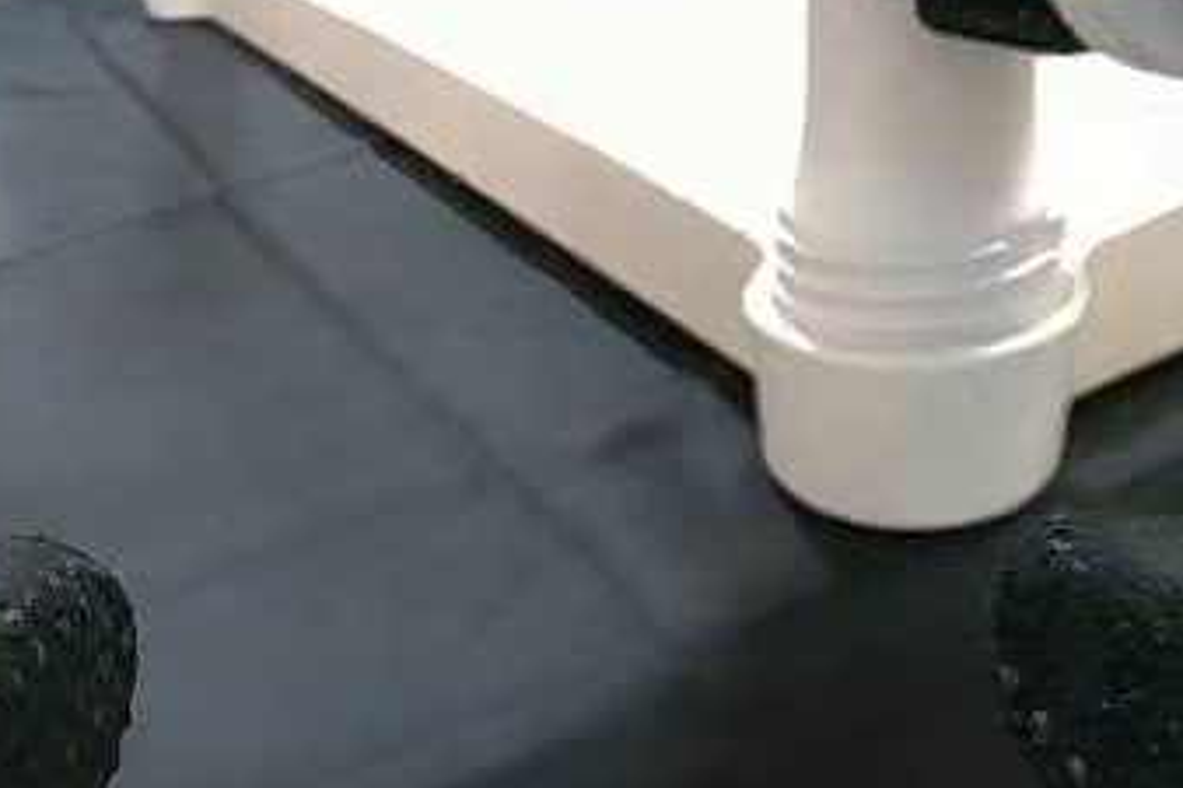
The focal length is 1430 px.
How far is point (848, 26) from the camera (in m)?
0.20
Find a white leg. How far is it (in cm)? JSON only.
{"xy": [915, 302], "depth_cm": 21.2}
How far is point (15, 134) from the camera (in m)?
0.49
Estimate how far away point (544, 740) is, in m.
0.21
